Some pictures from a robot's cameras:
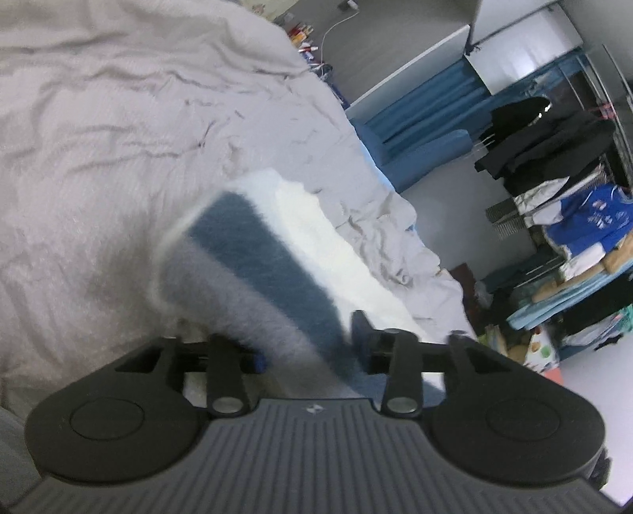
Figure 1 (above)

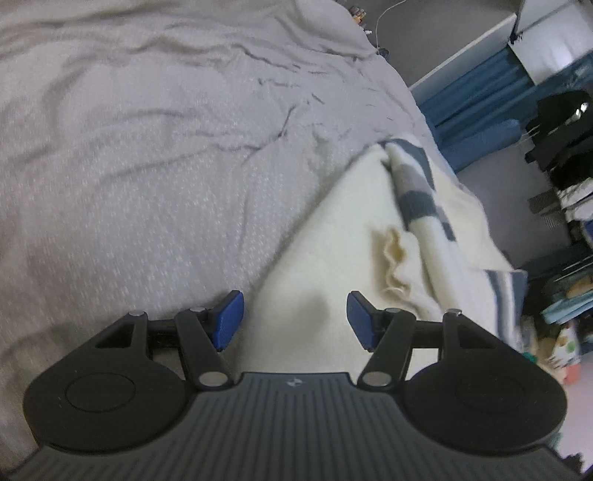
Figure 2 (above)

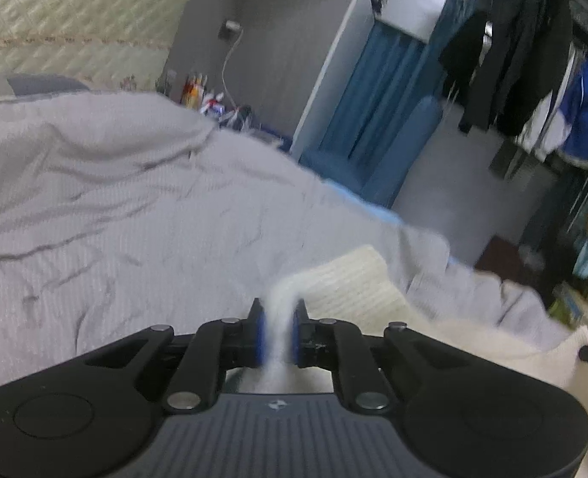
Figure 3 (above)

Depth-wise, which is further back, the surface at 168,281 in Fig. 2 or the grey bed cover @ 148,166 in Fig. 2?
the grey bed cover @ 148,166 in Fig. 2
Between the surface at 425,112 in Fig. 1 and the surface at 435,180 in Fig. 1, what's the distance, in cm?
about 59 centimetres
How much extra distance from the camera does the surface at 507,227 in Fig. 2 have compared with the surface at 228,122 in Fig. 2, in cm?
about 170 centimetres
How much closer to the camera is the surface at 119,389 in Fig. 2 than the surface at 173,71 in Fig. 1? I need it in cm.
31 centimetres
